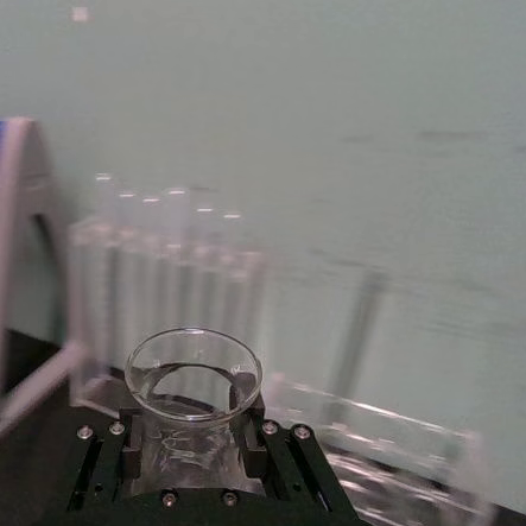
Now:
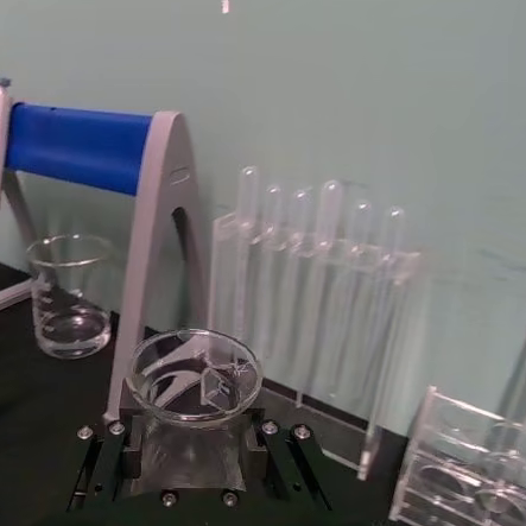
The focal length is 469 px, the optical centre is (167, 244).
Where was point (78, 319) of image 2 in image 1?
out of view
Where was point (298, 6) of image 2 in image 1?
[147, 22]
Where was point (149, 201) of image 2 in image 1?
[4, 207]
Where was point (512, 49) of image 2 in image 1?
[321, 73]
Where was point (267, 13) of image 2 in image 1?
[120, 26]
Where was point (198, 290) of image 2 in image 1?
[67, 295]
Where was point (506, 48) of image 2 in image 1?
[317, 72]
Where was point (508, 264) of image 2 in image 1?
[330, 259]
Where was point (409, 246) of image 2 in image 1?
[252, 246]
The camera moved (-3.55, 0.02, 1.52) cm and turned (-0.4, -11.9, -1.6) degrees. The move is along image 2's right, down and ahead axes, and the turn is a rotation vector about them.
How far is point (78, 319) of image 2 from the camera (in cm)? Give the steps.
In image 1: out of view, so can't triangulate
Depth by eye ≈ 50.7 cm
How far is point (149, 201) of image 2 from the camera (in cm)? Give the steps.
In image 1: (4, 207)
Lens distortion: small
Corrected for the turn = (4, 207) rotated by (0.4, 11.9, 1.6) degrees = (108, 203)
Shift in x = 108 - 149 = -41 px
Pixels from centre = 108 - 167 = -59 px
Depth = (focal length * move right - pixels from centre * move ahead) / shift = (469 * (-3.55) - (-59) * 1.52) / (-41) = (-1664.95 - (-89.68)) / (-41) = -1575.27 / (-41) = 38.4 cm
